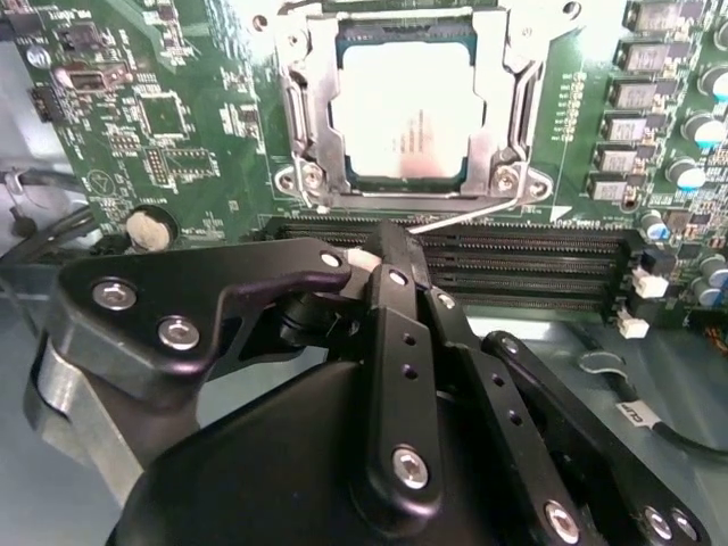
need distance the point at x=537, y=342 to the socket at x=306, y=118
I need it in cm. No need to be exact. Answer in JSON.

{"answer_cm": 13}

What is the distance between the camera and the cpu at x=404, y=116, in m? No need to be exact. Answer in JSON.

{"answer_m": 0.15}

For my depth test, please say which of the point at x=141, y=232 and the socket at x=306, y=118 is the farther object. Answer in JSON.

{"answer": "point at x=141, y=232"}

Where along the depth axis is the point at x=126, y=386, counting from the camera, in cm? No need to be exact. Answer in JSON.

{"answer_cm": 7}

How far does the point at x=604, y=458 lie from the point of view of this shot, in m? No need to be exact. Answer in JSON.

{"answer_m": 0.09}

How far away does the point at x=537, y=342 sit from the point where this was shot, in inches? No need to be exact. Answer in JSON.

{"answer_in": 8}

